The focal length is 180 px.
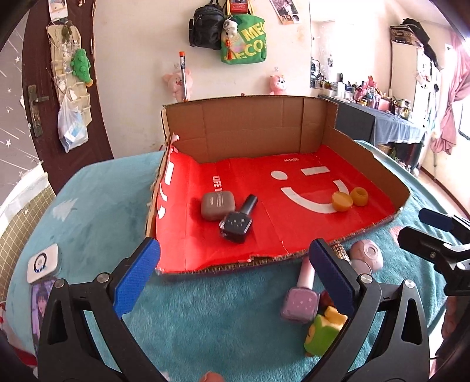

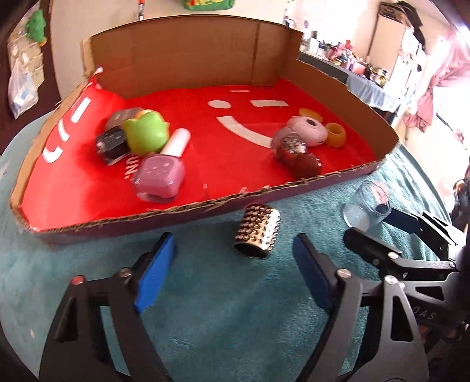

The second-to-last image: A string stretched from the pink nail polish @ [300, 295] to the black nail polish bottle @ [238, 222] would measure 114 millimetres.
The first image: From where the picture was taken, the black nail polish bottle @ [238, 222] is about 220 millimetres away.
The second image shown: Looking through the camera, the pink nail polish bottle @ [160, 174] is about 123 millimetres away.
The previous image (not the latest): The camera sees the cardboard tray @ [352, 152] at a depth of 302 millimetres.
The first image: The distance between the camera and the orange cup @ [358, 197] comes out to 253 millimetres.
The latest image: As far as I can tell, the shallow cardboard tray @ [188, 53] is 227 millimetres from the camera.
